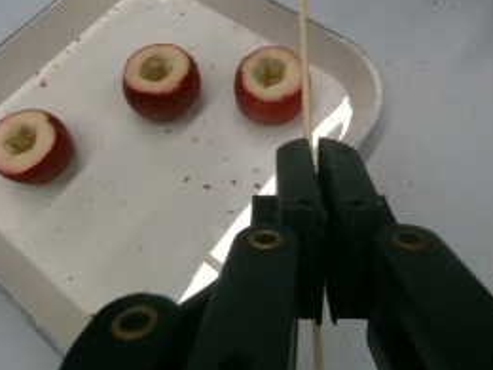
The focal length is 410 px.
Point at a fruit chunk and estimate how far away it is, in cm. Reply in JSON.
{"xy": [29, 148], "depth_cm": 16.1}
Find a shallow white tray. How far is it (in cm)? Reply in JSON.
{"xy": [101, 236], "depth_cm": 15.5}
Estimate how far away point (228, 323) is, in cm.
5.3
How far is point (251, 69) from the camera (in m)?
0.16
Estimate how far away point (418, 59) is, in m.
0.19
